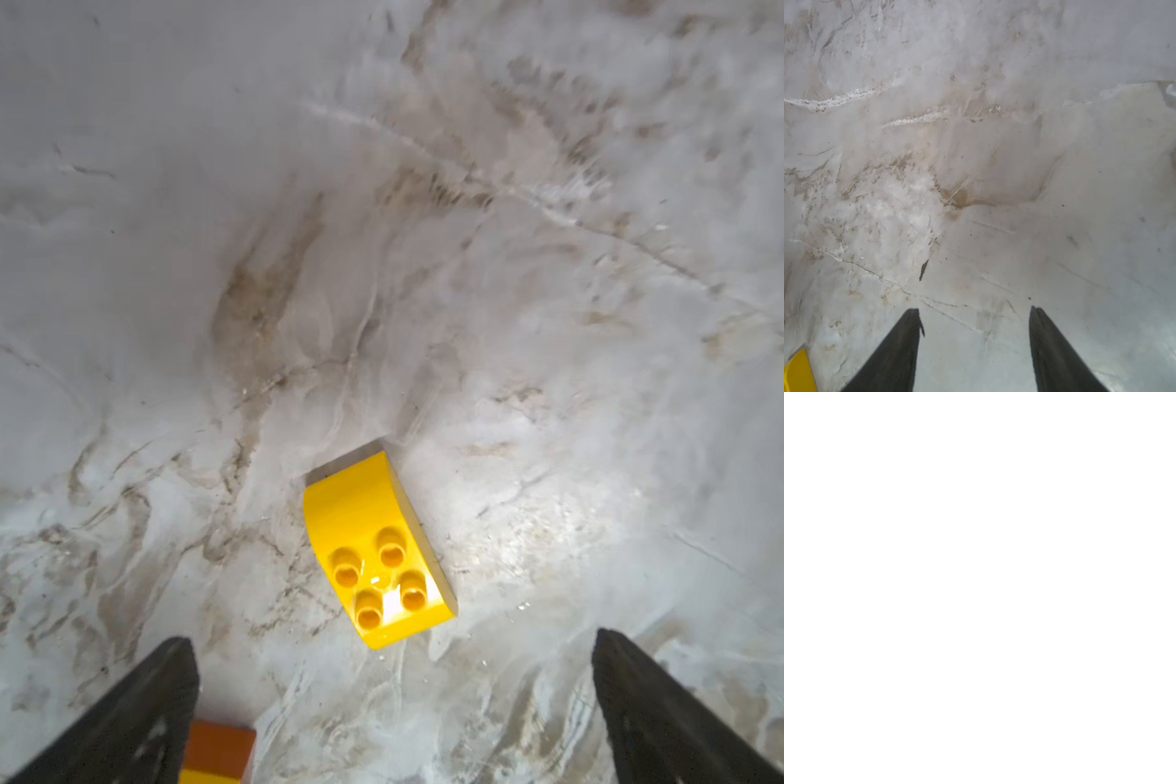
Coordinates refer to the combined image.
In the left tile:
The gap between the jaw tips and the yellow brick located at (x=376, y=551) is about 48mm.
